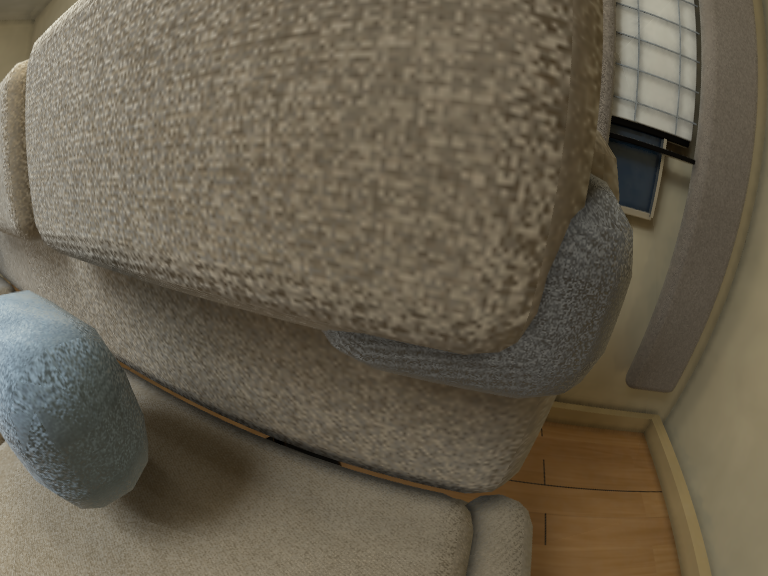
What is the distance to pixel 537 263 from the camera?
0.776 ft

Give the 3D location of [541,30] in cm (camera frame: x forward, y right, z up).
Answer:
(16.7, 10.4, 16.9)

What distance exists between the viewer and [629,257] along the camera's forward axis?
25.3 cm

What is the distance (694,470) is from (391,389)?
146.3 centimetres

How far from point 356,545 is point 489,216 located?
50.8cm

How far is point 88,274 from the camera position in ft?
2.175

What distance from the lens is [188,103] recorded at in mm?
254

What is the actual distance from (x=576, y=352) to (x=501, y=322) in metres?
0.084

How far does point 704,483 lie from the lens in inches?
30.76

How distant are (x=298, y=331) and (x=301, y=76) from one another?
0.362 meters

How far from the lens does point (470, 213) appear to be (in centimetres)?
22.7

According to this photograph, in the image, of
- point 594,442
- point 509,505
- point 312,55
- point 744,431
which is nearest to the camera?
point 312,55

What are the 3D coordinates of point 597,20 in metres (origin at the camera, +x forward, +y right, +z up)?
(0.170, 0.161, 0.202)

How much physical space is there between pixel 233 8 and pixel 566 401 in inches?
65.50

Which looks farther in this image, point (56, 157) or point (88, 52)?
point (56, 157)

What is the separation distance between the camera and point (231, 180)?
0.271 metres

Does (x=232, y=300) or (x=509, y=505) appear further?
(x=509, y=505)

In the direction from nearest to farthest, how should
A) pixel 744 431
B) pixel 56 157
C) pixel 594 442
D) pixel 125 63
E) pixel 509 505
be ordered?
1. pixel 125 63
2. pixel 56 157
3. pixel 509 505
4. pixel 744 431
5. pixel 594 442

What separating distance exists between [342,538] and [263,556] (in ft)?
0.423

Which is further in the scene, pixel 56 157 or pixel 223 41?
pixel 56 157

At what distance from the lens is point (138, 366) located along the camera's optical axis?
0.731 meters

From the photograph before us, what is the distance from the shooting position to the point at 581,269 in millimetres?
240

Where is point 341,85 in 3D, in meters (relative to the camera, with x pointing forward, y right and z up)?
(0.216, -0.030, 0.144)
